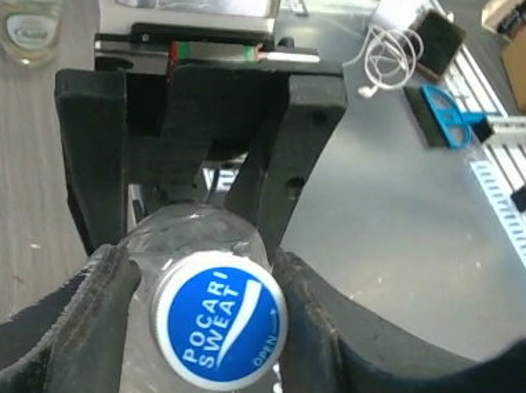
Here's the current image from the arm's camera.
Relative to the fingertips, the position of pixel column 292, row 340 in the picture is lower.
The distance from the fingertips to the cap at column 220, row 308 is 3.4 cm.
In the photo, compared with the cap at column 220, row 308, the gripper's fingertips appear higher.
